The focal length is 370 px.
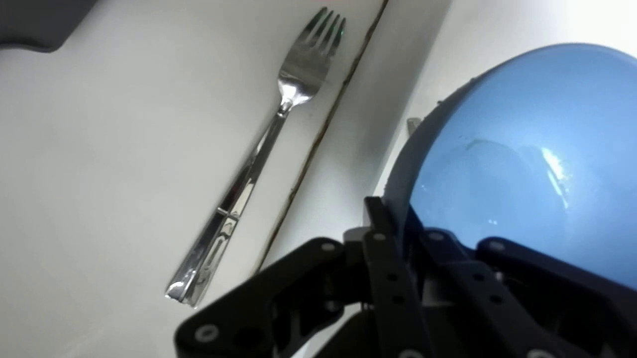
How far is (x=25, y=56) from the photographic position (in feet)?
0.653

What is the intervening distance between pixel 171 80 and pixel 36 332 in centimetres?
15.1

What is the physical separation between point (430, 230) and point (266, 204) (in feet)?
0.372

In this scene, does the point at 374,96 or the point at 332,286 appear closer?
the point at 332,286

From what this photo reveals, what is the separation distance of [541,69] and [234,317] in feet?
0.506

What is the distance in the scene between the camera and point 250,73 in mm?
225

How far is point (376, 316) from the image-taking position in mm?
82

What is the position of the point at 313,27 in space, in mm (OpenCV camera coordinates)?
(-4, -100, 236)

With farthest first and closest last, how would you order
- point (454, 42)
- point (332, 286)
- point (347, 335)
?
point (454, 42) → point (332, 286) → point (347, 335)

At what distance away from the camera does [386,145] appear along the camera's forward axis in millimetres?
239

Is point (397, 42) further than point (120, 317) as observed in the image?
Yes

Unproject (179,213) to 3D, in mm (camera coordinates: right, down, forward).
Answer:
(-80, 18, 209)

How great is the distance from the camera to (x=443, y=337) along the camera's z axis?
0.278ft

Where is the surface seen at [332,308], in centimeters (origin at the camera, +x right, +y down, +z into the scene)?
(0.4, 4.3, 12.3)

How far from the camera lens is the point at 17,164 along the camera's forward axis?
0.634 ft

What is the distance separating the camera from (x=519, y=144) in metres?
0.187

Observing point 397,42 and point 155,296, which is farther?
point 397,42

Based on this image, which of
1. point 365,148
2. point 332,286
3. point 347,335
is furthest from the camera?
point 365,148

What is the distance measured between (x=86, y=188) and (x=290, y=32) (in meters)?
0.151

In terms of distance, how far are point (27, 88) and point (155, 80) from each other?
0.065m

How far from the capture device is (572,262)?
191mm

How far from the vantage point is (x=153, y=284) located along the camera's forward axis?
0.662 ft

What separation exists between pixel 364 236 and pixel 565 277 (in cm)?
6.0
